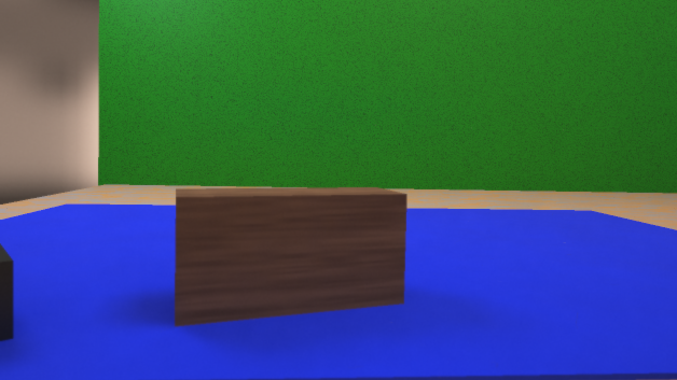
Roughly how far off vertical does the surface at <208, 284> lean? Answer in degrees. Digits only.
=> 0
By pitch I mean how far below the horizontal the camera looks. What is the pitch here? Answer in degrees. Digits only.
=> 5
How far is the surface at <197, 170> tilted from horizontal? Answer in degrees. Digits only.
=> 90
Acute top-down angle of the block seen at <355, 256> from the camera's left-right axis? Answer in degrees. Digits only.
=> 19
